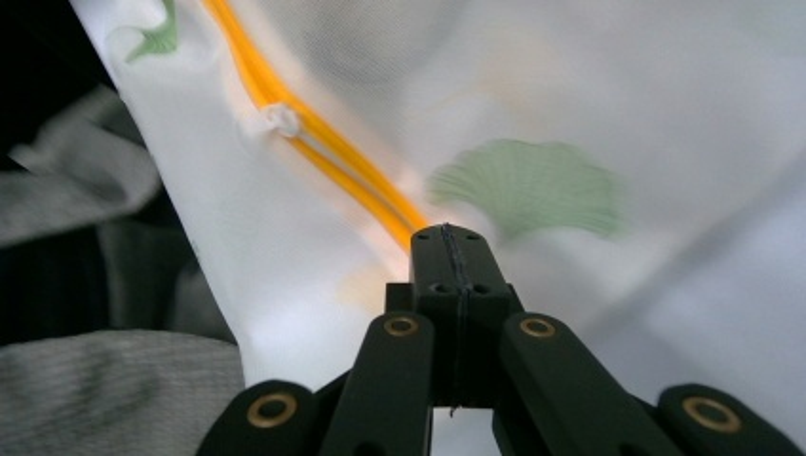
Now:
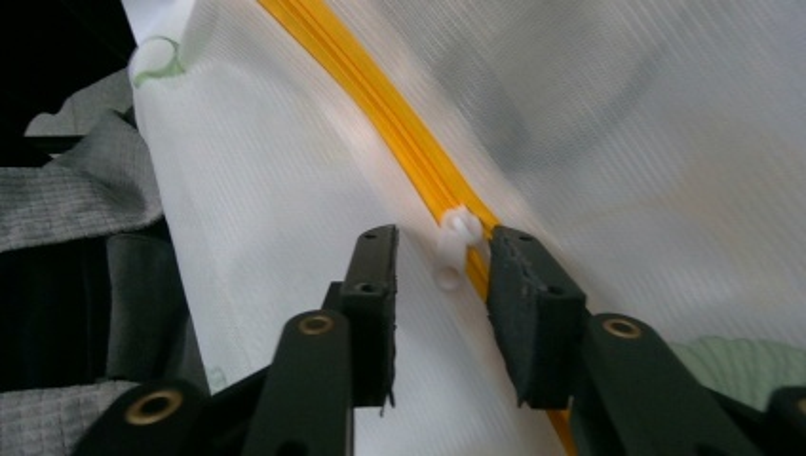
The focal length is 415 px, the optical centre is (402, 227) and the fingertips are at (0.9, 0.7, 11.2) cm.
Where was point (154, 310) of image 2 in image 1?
[147, 276]
